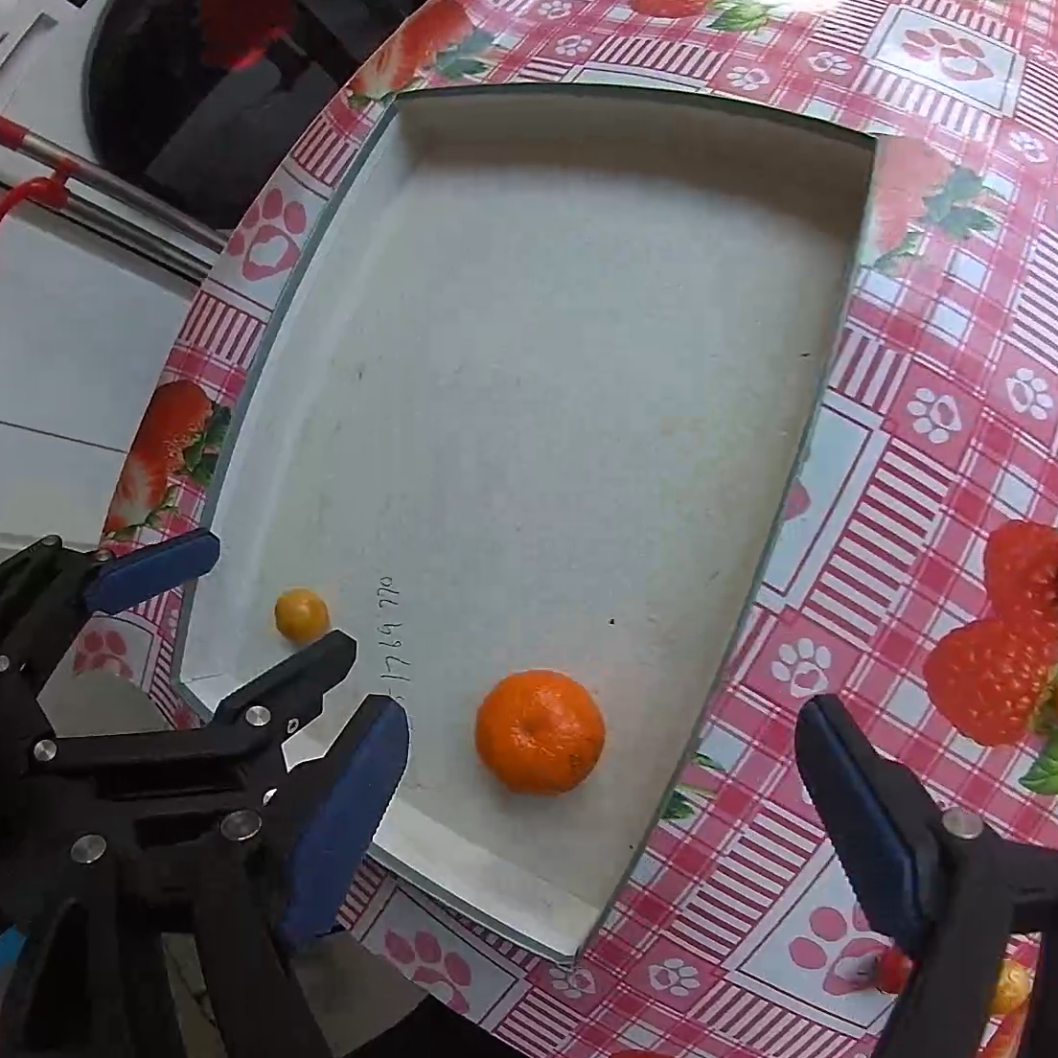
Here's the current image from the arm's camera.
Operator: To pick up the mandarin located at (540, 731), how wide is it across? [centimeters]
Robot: Probably around 4.4 cm.
